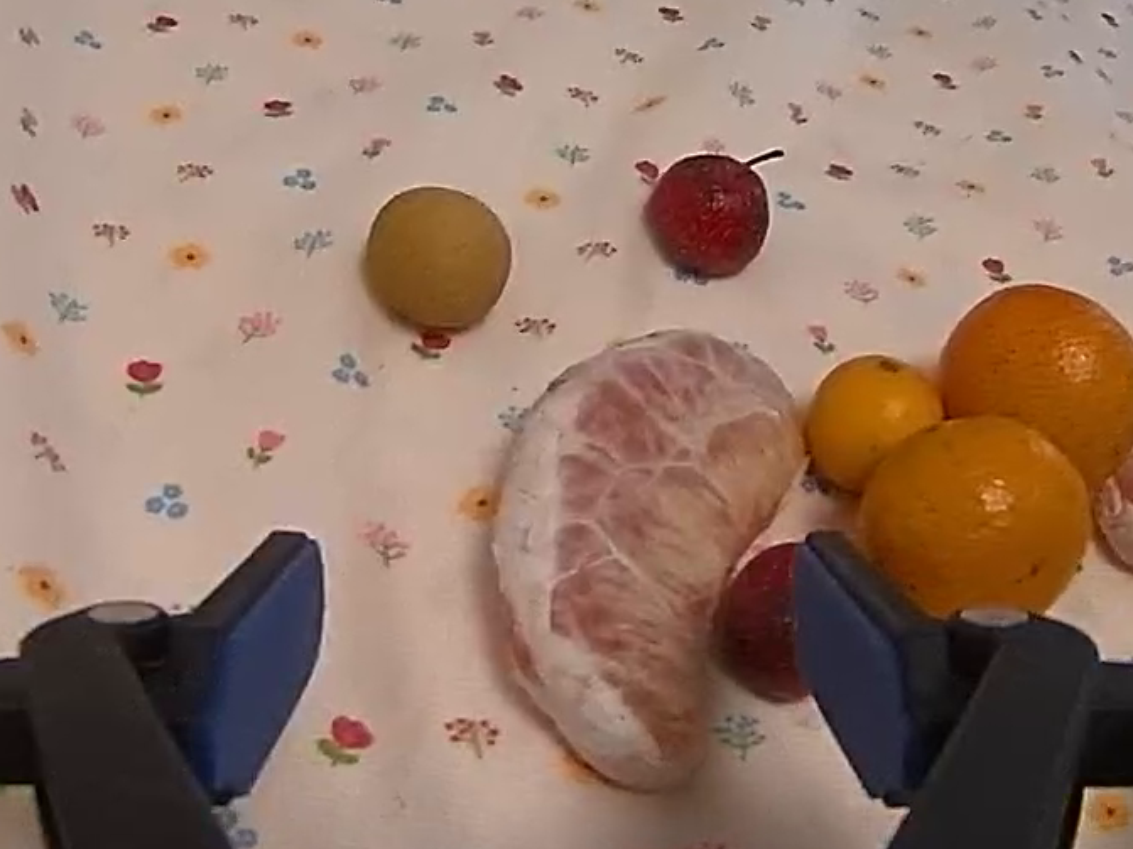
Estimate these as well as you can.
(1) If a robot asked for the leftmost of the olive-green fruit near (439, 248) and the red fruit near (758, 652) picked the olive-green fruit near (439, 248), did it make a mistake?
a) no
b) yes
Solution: a) no
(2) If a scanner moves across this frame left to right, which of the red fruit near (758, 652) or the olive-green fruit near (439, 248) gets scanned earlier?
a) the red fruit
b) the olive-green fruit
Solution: b) the olive-green fruit
